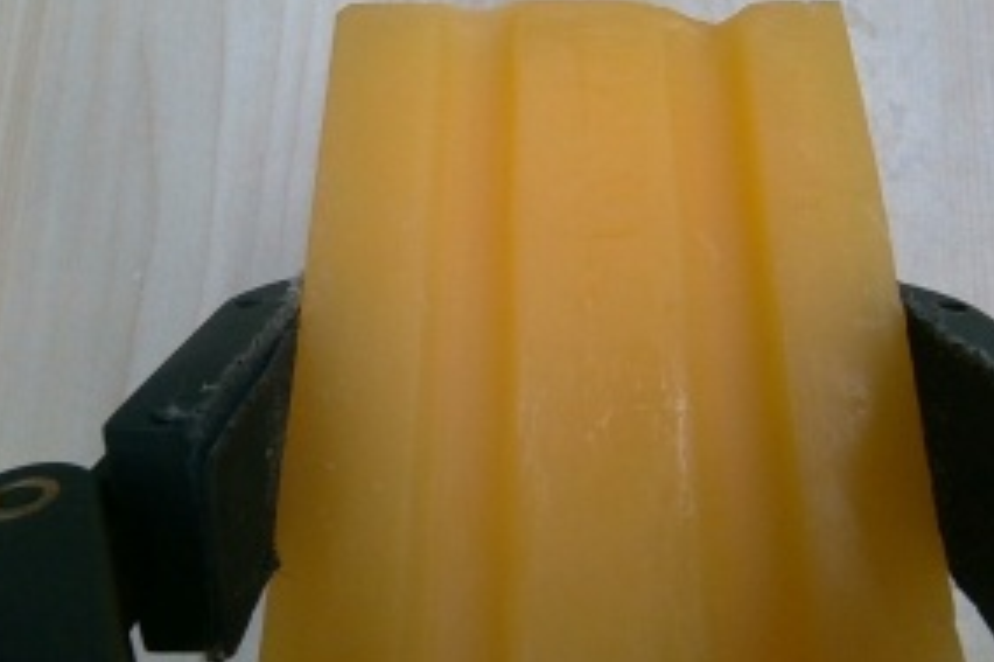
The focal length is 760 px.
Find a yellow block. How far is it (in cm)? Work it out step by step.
Position in the image: (607, 506)
Opposite edges: (302, 350), (904, 350)
Size in pixels = 904 − 302 = 602 px
Real size ≈ 6.5 cm
Distance from the camera = focal length × real size ÷ size in pixels = 760 × 6.5 ÷ 602 = 8.2 cm
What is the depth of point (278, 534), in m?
0.078
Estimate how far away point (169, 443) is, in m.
0.064
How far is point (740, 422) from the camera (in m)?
0.080
